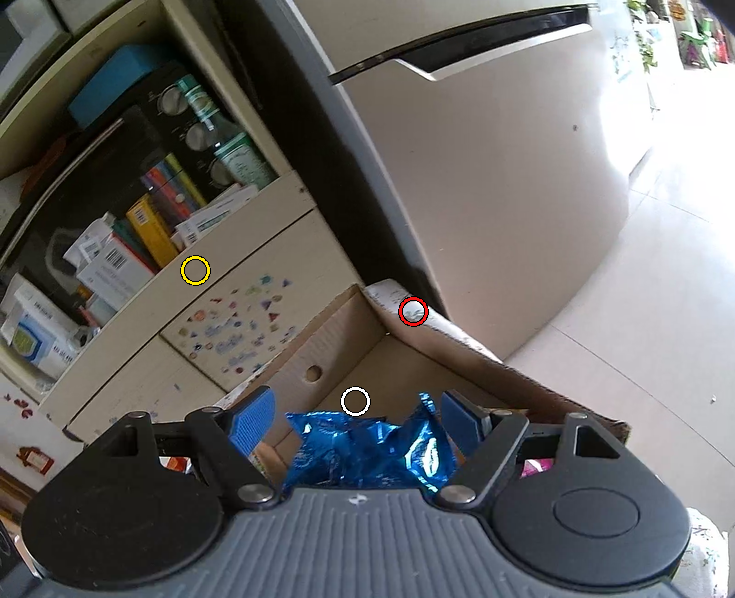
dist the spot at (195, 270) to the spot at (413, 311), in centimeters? Just about 27.7 cm.
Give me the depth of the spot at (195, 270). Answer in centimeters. Roughly 38.8 cm.
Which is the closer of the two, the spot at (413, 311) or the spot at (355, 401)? That would be the spot at (355, 401).
